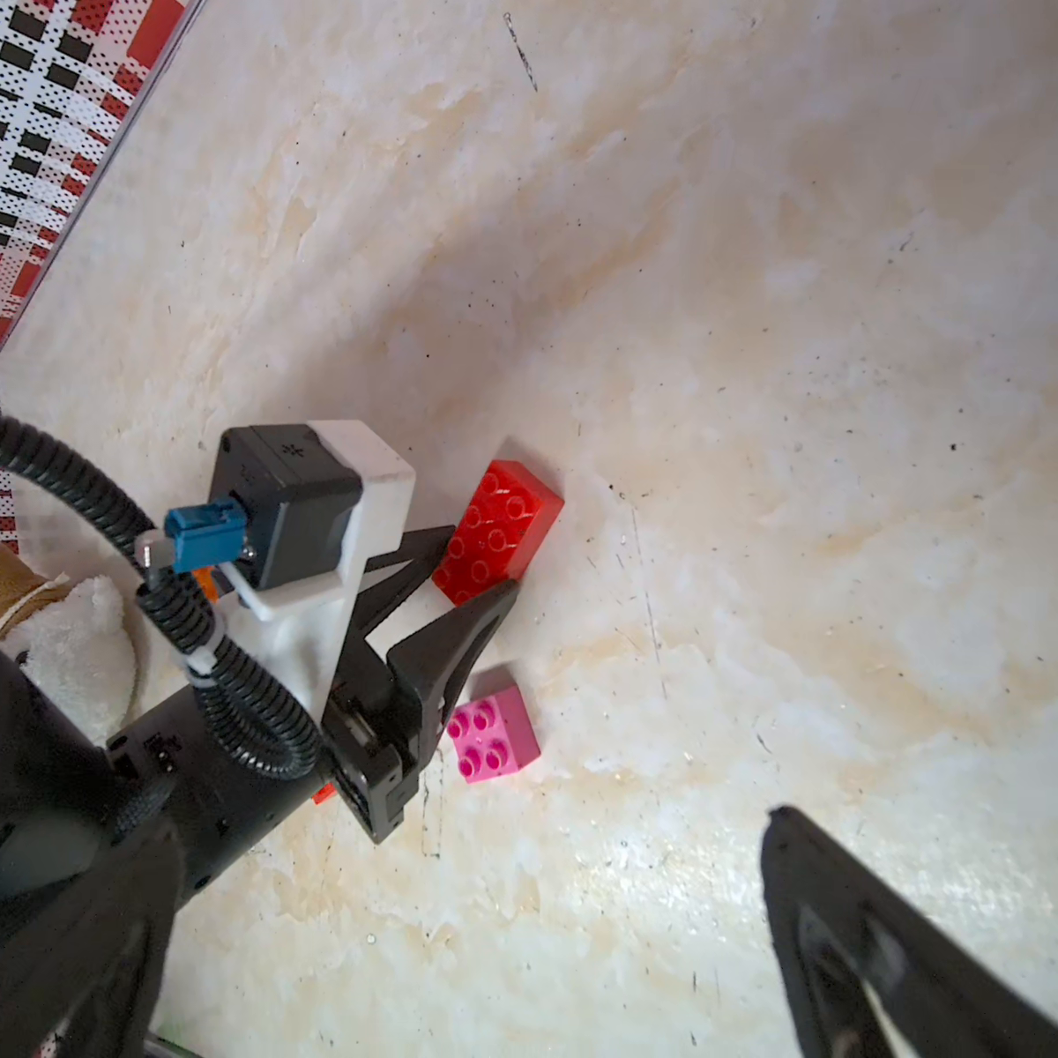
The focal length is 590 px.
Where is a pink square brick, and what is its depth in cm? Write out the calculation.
Position in the image: (491, 733)
Opposite edges: (455, 750), (530, 724)
Size in pixels = sqrt((530 - 455)^2 + (750 - 724)^2) = 79 px
Physical size ≈ 3.7 cm
Distance from the camera = focal length * physical size / size in pixels = 590 * 3.7 / 79 = 27.6 cm
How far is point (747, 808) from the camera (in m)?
0.218
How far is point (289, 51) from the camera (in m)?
0.374
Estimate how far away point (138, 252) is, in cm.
50.7
